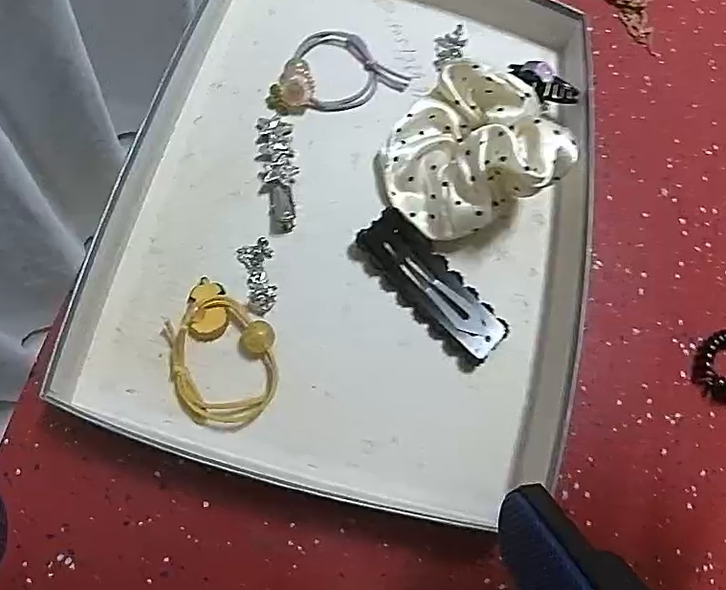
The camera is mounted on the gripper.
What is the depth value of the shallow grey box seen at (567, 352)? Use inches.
Roughly 9.8 inches.
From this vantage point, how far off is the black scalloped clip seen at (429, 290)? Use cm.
The depth is 26.2 centimetres.
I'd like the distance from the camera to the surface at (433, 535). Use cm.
Roughly 24.1 centimetres.
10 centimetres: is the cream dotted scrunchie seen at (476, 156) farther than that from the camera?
Yep
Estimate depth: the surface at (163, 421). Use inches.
The surface at (163, 421) sits about 9.1 inches away.
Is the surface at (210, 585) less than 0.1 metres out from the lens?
Nope
